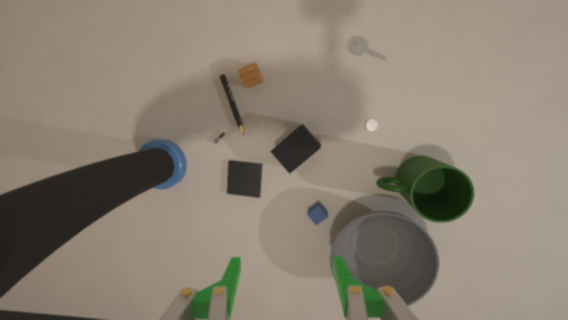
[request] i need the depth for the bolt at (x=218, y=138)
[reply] around 46.9 cm
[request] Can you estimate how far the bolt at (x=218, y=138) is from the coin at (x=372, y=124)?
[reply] around 25.6 cm
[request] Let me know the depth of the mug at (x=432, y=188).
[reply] around 43.1 cm
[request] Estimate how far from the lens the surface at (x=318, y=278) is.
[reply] around 49.1 cm
